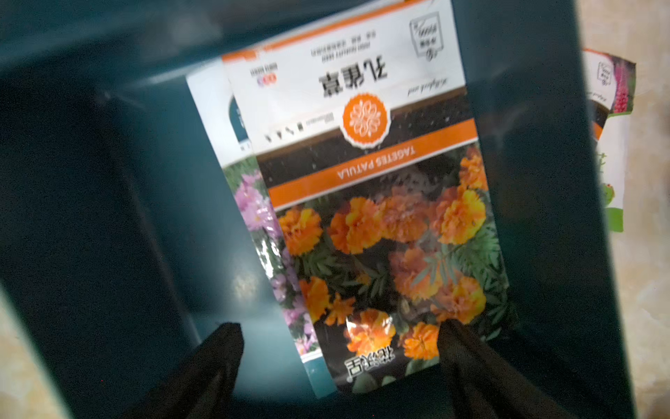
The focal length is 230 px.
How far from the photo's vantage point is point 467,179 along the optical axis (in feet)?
0.432

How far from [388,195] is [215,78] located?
99 mm

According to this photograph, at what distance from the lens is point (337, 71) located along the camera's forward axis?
0.110 m

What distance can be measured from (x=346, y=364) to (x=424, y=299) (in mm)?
57

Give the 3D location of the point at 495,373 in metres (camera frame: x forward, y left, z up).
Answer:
(0.066, -0.045, -0.044)

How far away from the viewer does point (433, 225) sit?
133mm

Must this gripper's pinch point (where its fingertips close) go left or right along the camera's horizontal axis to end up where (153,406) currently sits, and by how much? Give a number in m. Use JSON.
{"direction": "left", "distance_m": 0.045}

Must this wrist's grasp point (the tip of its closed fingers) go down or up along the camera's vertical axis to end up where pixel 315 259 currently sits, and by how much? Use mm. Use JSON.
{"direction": "up", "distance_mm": 23}

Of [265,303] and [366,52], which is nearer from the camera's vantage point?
[366,52]

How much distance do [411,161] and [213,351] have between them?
0.114 m

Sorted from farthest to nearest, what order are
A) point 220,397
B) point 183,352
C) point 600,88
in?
point 600,88, point 183,352, point 220,397

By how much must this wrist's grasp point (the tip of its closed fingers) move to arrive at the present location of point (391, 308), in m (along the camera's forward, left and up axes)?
(0.040, -0.031, -0.004)

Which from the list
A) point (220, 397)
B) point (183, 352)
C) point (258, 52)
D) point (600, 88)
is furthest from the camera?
point (600, 88)

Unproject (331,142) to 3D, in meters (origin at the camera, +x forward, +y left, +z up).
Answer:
(0.115, 0.002, 0.029)

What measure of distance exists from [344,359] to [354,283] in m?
0.041

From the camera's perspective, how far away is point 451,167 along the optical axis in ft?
0.421

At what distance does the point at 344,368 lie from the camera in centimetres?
13.4

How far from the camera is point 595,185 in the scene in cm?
10.0

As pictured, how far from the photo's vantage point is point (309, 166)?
116 mm

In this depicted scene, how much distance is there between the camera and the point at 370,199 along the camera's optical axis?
0.406ft

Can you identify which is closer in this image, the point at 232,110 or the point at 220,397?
the point at 220,397

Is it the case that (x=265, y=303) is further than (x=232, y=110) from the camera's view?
Yes

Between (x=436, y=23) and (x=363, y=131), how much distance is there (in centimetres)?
6.0

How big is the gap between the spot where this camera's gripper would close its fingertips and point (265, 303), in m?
0.059

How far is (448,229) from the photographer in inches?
5.31

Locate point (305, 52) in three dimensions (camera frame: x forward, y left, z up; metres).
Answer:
(0.108, 0.014, 0.066)

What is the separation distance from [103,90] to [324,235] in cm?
12.6
